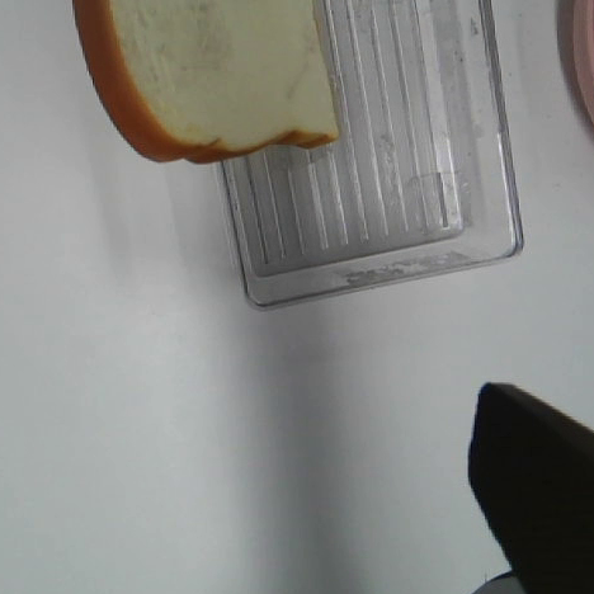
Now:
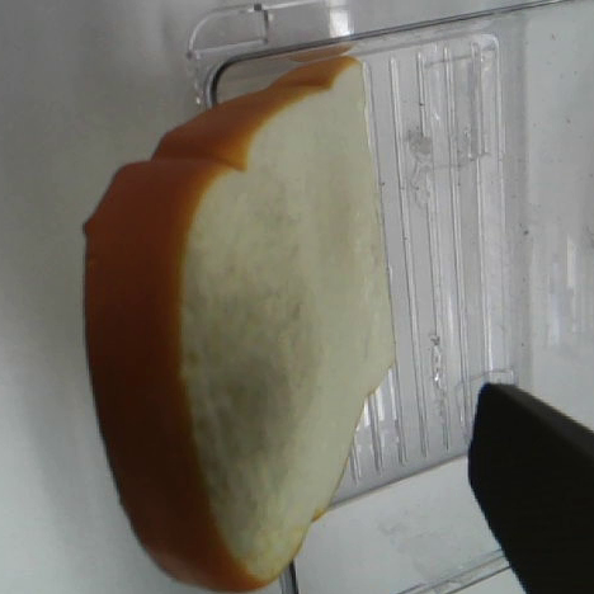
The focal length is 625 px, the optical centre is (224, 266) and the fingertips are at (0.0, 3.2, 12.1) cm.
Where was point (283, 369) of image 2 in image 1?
[187, 30]
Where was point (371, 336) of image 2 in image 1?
[298, 88]
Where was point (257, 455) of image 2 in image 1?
[160, 53]
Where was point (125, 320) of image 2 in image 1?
out of view
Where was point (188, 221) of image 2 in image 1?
out of view
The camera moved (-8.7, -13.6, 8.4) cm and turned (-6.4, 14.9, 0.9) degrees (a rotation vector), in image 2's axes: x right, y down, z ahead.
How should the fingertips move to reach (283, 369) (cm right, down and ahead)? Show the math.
Same point in image 1: (187, 30)
Lens distortion: small
Without the rotation = (187, 30) rotated by (6.4, -14.9, -0.9) degrees = (6, -67)
Shift in y = -67 - 369 = -436 px
Pixels from centre = -67 - 266 = -333 px
Depth = (focal length * move down - pixels from centre * move ahead) / shift = (625 * (-13.6) - (-333) * 8.4) / (-436) = (-8500 - (-2797.2)) / (-436) = -5702.8 / (-436) = 13.1 cm
Right of the camera = (x - centre x) * depth / focal length = (283 - 224) * 13.1 / 625 = 1.2 cm
Down from the camera = (y - centre y) * depth / focal length = (369 - 266) * 13.1 / 625 = 2.2 cm
Offset = (right, down, depth) - fingertips = (1.2, 2.2, 13.1) - (0.0, 3.2, 12.1) = (1.2, -1.0, 1.0) cm
Would the fingertips close on that exact spot? maybe
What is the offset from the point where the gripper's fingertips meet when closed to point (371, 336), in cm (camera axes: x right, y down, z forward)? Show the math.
Same point in image 1: (298, 88)
Lens distortion: small
Without the rotation = (298, 88) rotated by (6.4, -14.9, -0.9) degrees = (131, 9)
Shift in y = 9 - 336 = -327 px
Pixels from centre = 9 - 266 = -257 px
Depth = (focal length * move down - pixels from centre * move ahead) / shift = (625 * (-13.6) - (-257) * 8.4) / (-327) = (-8500 - (-2158.8)) / (-327) = -6341.2 / (-327) = 19.4 cm
Right of the camera = (x - centre x) * depth / focal length = (371 - 224) * 19.4 / 625 = 4.6 cm
Down from the camera = (y - centre y) * depth / focal length = (336 - 266) * 19.4 / 625 = 2.2 cm
Offset = (right, down, depth) - fingertips = (4.6, 2.2, 19.4) - (0.0, 3.2, 12.1) = (4.6, -1.0, 7.3) cm
Would the fingertips close on that exact spot? no
